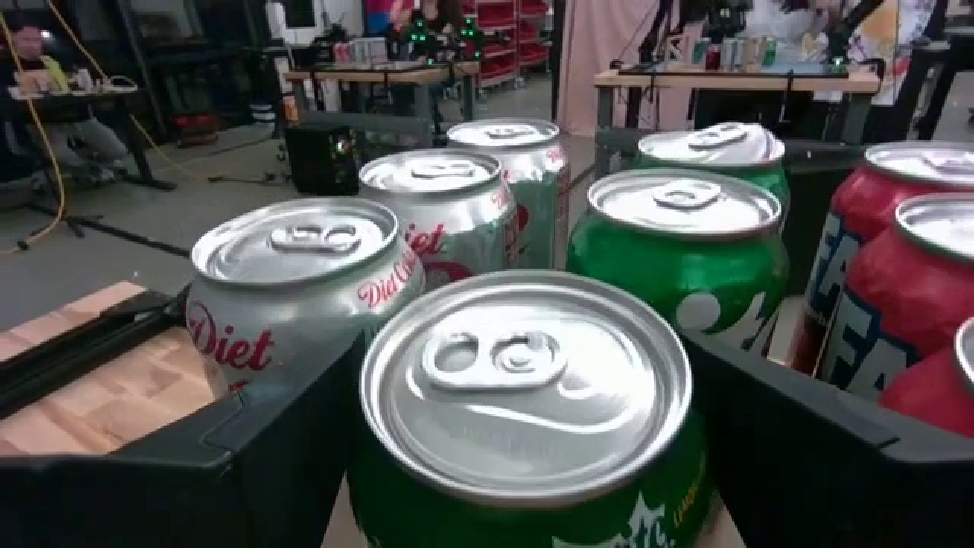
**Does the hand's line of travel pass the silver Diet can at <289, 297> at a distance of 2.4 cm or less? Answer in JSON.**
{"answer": false}

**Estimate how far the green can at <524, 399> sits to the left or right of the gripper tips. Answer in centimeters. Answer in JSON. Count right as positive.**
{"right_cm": -0.4}

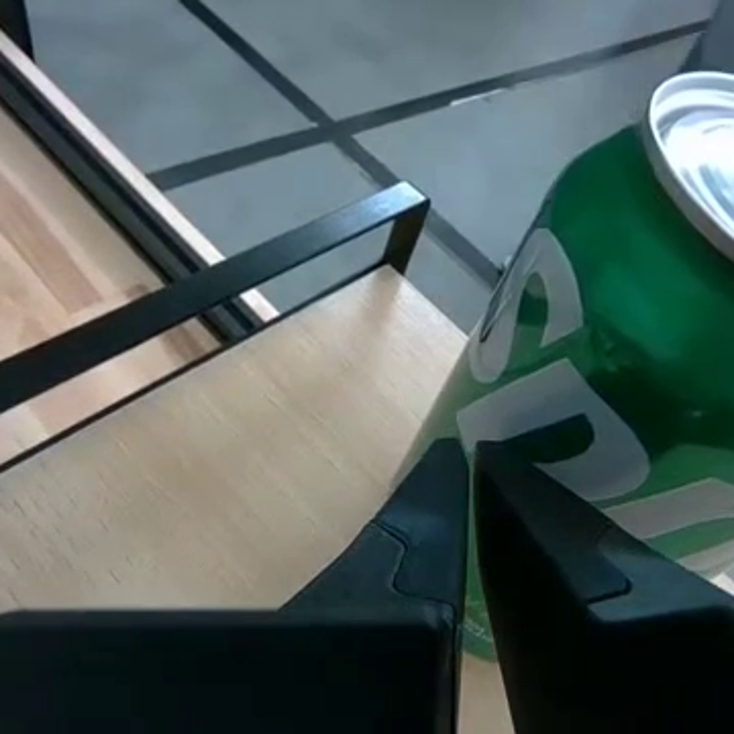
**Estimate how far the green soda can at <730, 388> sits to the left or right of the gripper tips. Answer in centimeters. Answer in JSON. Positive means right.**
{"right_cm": 2.9}

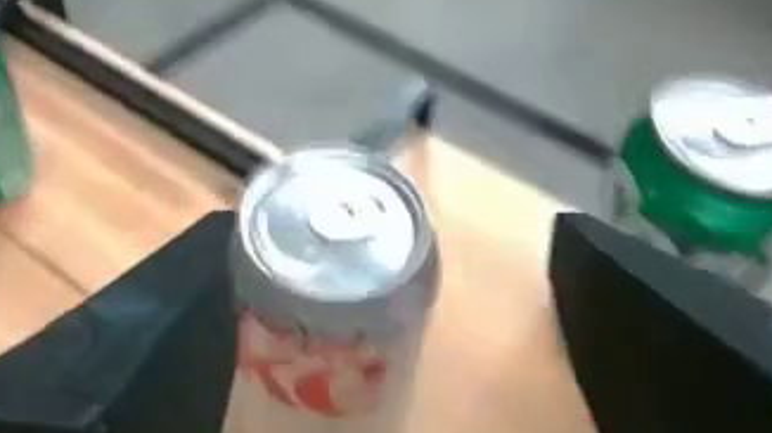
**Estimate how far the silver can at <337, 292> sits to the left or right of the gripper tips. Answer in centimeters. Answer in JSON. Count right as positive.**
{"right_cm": -1.3}

